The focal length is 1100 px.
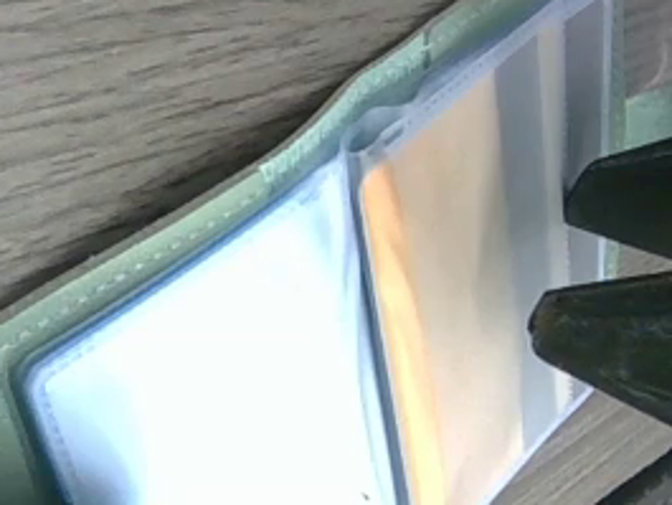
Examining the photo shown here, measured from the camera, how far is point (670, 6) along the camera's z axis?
9.81 inches

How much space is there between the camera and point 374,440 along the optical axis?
192mm

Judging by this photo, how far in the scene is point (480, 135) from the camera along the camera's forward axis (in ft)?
0.634

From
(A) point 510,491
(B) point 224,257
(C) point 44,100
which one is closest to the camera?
(C) point 44,100

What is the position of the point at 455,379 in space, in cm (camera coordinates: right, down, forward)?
(2.1, 2.3, 20.5)

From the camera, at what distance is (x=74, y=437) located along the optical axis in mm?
140

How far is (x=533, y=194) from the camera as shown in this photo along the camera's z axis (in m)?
0.212

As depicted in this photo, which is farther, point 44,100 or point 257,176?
point 257,176

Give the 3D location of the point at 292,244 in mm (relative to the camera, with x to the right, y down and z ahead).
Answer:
(-7, -1, 164)

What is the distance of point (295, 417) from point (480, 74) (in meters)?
0.063

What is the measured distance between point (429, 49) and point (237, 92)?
0.134 ft

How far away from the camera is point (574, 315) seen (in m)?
0.187

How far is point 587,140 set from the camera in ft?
0.731

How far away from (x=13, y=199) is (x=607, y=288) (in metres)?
0.102

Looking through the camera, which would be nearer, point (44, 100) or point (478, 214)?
point (44, 100)

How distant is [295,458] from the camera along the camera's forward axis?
0.176m

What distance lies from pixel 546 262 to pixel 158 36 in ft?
0.345

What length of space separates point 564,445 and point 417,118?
123 millimetres

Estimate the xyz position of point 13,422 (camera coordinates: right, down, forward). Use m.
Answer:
(-0.041, 0.021, 0.133)

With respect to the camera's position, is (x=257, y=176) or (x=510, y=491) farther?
(x=510, y=491)

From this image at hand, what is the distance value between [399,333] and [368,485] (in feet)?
0.093

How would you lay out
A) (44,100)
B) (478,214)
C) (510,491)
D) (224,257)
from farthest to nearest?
(510,491)
(478,214)
(224,257)
(44,100)

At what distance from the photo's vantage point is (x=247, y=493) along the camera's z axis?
169mm
